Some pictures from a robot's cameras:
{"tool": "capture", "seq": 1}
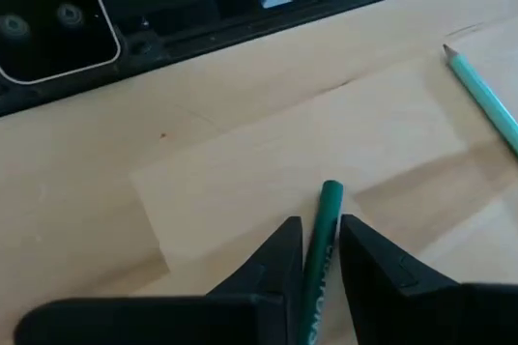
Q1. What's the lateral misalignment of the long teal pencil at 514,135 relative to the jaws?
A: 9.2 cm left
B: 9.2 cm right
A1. B

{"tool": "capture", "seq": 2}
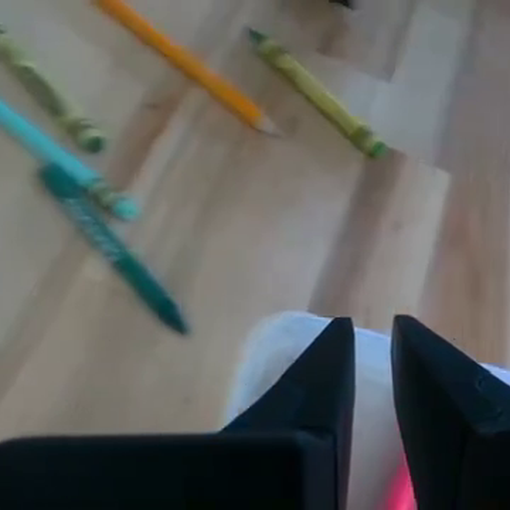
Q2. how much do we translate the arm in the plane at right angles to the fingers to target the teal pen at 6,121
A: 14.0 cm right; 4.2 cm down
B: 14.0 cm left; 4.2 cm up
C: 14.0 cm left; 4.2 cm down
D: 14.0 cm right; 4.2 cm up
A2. B

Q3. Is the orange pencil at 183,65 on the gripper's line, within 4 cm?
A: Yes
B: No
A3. B

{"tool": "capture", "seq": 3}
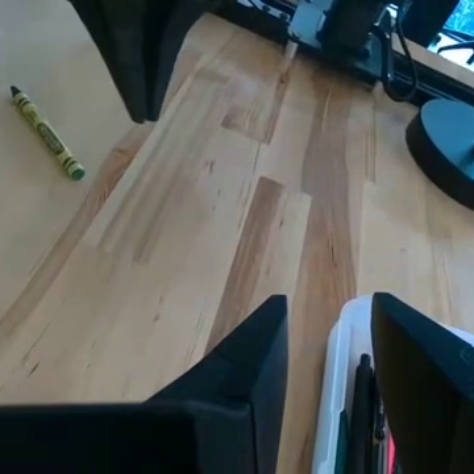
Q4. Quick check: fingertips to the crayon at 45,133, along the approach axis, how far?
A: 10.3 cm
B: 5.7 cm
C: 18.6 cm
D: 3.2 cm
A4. C

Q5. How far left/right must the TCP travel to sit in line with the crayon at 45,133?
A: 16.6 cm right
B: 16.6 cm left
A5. B

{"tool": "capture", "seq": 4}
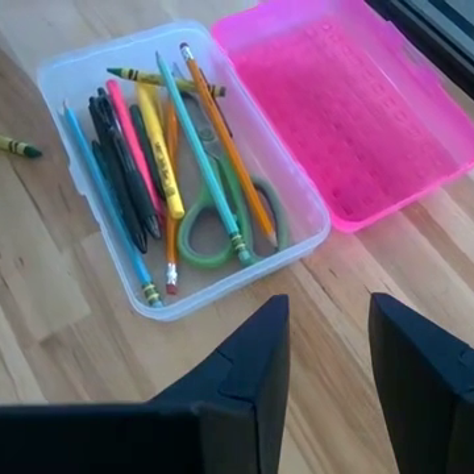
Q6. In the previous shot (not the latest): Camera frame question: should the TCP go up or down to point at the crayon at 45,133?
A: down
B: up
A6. B

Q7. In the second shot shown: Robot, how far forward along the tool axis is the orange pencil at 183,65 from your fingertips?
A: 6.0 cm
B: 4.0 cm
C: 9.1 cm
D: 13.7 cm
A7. D

